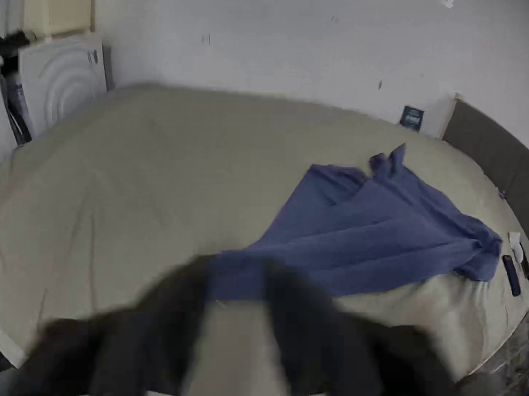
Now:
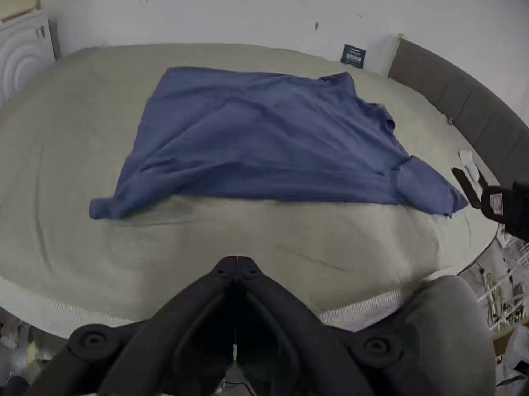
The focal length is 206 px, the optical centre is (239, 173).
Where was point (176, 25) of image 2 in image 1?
[239, 72]
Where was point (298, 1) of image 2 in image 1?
[365, 58]
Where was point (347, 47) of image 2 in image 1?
[407, 109]
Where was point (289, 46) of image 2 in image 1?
[352, 105]
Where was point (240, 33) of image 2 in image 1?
[305, 88]
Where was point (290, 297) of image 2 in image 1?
on the gripper
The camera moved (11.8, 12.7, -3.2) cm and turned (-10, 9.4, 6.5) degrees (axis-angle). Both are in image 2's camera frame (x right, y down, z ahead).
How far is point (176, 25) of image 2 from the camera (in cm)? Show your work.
Same point in image 1: (239, 72)
Lens distortion: too large to triangulate
Estimated depth ≈ 90.6 cm
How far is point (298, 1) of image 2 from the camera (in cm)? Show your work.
Same point in image 1: (365, 58)
Lens distortion: too large to triangulate
Estimated depth ≈ 84.9 cm
